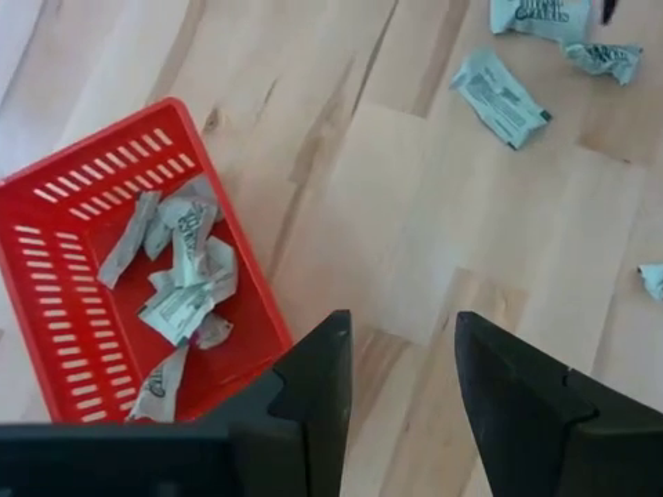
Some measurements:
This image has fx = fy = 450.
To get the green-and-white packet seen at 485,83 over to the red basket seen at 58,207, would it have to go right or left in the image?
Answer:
left
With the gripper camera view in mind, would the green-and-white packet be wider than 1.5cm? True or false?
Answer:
true
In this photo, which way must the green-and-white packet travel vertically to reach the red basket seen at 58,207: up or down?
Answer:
down
